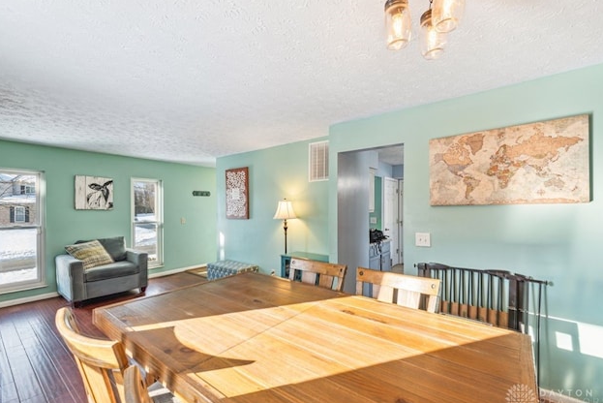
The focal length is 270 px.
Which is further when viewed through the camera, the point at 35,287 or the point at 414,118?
the point at 35,287

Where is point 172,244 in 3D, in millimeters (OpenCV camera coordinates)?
(-2773, 930, 5860)

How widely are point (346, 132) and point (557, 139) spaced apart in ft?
6.02

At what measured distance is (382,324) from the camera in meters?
1.26

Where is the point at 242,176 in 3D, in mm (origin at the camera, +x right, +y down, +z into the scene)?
(-1060, -442, 4884)

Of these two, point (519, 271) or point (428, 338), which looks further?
point (519, 271)

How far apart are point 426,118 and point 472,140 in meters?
0.48

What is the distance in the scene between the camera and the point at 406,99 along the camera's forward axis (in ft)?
8.02

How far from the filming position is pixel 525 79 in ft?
6.73

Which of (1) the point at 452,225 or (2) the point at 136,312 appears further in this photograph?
(1) the point at 452,225

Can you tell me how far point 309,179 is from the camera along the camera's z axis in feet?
13.2

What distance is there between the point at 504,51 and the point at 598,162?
3.26ft

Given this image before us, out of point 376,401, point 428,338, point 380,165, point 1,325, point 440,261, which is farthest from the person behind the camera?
point 380,165

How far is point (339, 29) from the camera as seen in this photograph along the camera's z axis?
1.49 m

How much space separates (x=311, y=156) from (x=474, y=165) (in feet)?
7.13

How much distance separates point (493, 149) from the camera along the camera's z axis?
85.8 inches

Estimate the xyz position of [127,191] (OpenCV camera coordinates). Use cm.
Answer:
(-332, -19, 520)

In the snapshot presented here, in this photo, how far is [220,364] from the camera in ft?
3.11

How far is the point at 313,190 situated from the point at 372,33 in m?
2.60

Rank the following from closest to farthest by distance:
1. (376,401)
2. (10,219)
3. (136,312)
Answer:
(376,401)
(136,312)
(10,219)

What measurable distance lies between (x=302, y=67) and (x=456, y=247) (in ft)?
6.50

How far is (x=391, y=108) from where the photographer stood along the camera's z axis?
2696 millimetres

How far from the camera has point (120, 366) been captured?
75 cm
